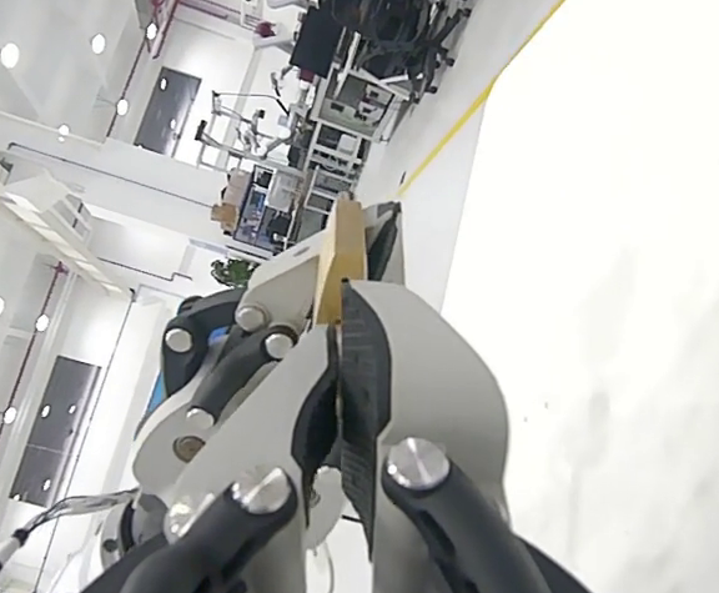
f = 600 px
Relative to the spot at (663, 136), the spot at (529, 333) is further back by 0.08 meters.
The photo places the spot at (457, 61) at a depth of 4.21 meters.
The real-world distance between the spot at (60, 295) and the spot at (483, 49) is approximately 5.41 meters.
